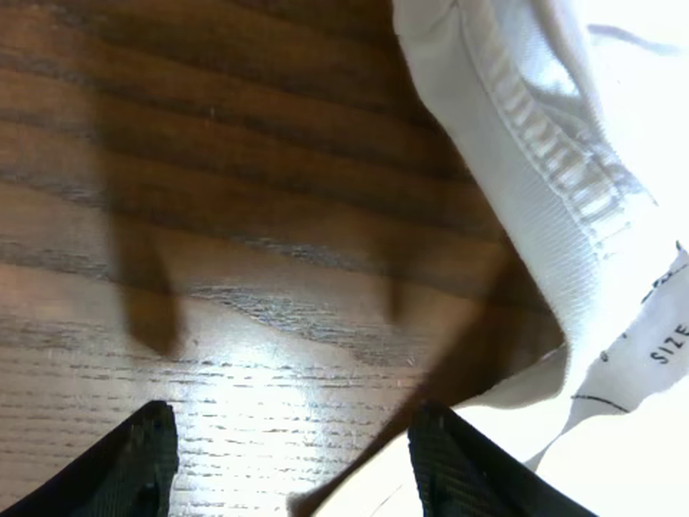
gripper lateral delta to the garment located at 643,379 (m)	0.089 right
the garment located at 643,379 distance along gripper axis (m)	0.021
